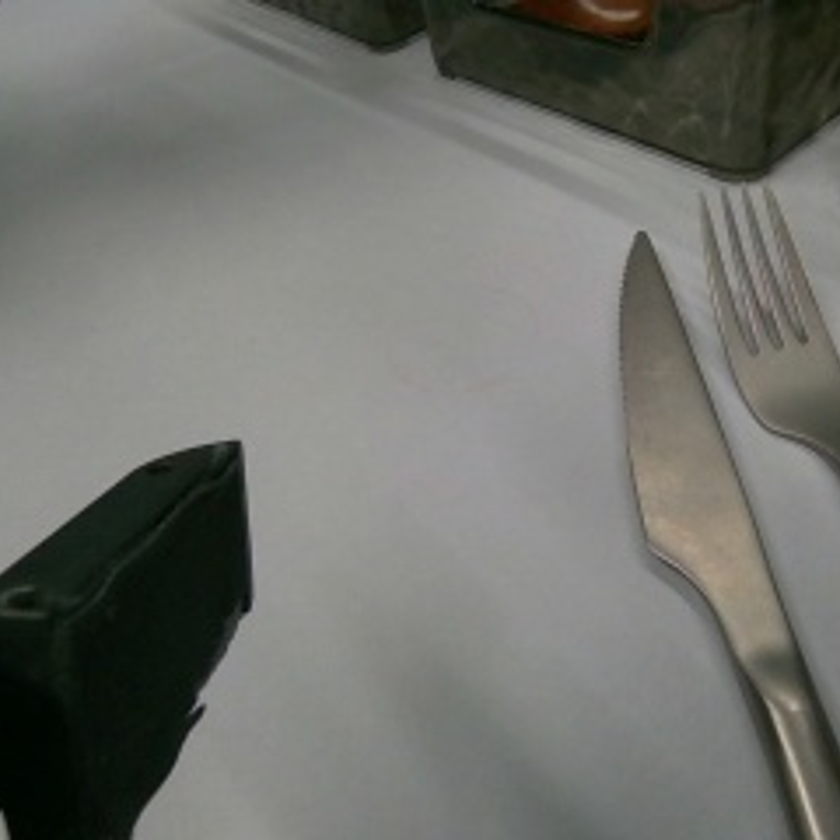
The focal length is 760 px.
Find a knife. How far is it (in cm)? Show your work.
Pixel: (691, 491)
Edges: (672, 567), (758, 535)
Size in pixels = √((758 − 672)² + (567 − 535)²) = 92 px
Real size ≈ 1.8 cm
Depth = focal length × real size ÷ size in pixels = 760 × 1.8 ÷ 92 = 14.9 cm
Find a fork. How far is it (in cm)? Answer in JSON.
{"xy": [789, 369], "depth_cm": 17.6}
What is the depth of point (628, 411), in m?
0.169
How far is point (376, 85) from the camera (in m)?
0.296
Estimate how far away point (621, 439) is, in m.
0.168
